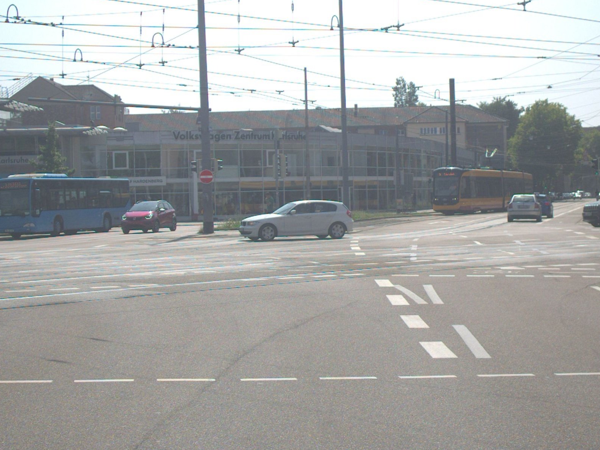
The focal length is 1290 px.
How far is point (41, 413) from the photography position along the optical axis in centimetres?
944

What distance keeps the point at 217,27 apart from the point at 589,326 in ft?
136

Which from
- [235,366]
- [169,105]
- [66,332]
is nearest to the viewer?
[235,366]

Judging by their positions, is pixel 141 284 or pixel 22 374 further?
pixel 141 284

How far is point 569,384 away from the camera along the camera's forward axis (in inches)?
434

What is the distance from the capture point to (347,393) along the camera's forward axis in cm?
1039

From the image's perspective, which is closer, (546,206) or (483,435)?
(483,435)

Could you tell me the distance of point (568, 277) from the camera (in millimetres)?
23479

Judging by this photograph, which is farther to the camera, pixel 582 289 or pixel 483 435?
pixel 582 289

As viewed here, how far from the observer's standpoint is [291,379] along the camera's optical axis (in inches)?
443

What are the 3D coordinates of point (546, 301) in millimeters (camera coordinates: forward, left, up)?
(18858, -3584, -1097)

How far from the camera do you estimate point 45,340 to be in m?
14.1

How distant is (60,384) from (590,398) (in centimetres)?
437

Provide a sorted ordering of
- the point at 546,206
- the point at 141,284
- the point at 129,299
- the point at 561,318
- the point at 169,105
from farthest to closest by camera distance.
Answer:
the point at 546,206
the point at 169,105
the point at 141,284
the point at 129,299
the point at 561,318

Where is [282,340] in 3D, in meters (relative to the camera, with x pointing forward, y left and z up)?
(14.51, 0.19, -1.28)

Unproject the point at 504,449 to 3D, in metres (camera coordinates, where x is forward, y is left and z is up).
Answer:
(8.13, -1.28, -1.40)

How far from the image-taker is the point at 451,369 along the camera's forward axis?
39.1 feet

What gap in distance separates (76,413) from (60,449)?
4.53 ft

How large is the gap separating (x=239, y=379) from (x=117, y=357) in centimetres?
213

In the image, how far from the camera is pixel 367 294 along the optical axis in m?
20.1

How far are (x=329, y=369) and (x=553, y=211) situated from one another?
6568 cm

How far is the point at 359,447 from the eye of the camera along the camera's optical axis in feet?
26.8

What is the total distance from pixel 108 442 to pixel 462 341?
683 centimetres
